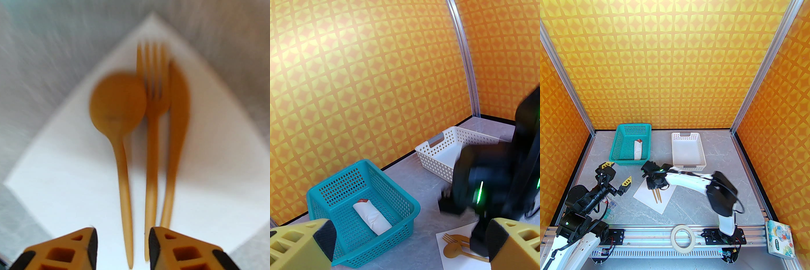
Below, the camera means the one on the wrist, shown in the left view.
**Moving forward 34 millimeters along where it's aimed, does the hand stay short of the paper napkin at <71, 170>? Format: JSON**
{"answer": true}

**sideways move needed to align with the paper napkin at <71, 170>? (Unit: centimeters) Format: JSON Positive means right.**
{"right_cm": -4.0}

